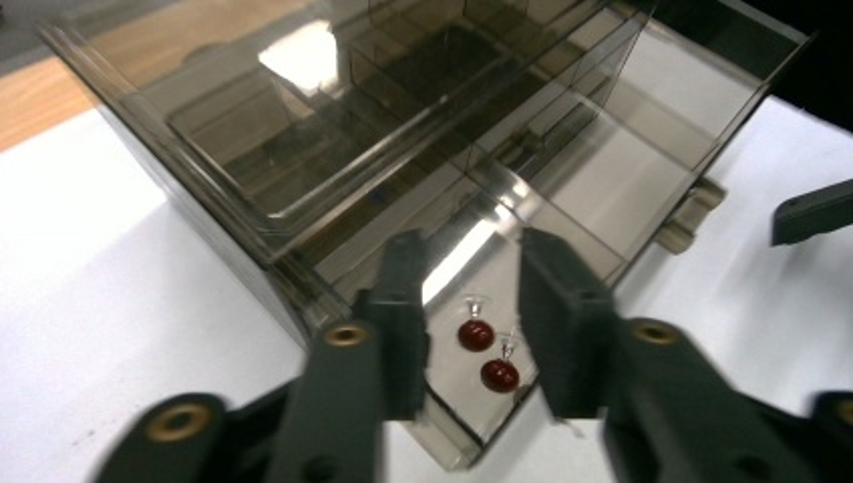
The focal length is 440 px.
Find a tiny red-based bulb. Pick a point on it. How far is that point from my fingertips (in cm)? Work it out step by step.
Where the fingertips would meet: pixel (466, 266), depth: about 11.2 cm
Tiny red-based bulb: pixel (499, 373), depth: about 12.3 cm
Forward = object depth - fingertip depth = 12.3 - 11.2 = 1.1 cm
Right of the fingertips: about 1.1 cm
Down from the fingertips: about 3.1 cm
Total distance = sqrt(forward^2 + right^2 + down^2) = sqrt(1.1^2 + 1.1^2 + 3.1^2) = 3.5 cm
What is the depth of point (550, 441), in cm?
18.7
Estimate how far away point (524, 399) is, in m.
0.086
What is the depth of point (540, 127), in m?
0.215
